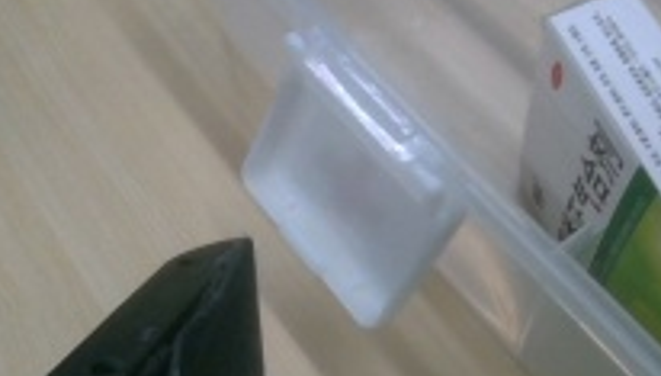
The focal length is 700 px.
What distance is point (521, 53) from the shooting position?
1.001 ft

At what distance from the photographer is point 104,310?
0.274m

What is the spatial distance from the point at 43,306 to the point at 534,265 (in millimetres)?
197

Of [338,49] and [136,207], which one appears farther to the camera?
[136,207]

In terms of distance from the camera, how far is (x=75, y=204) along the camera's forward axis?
11.75 inches

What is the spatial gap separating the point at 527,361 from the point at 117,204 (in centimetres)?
17.3

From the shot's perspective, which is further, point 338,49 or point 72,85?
point 72,85

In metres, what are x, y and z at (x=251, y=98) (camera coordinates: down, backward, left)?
(-0.038, -0.312, 0.032)

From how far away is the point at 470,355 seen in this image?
0.803 ft

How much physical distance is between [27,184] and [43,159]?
0.013 m

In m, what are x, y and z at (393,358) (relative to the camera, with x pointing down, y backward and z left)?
(0.061, -0.248, -0.023)

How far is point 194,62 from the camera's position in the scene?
326 millimetres

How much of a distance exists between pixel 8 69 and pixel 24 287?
0.352 feet

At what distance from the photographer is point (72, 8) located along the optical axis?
1.146 ft

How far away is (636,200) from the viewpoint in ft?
0.563

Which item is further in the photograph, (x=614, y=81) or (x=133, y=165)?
(x=133, y=165)

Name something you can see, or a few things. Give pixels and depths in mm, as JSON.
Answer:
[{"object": "green-and-white carton", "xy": [636, 191], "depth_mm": 170}]

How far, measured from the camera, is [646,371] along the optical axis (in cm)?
14.0
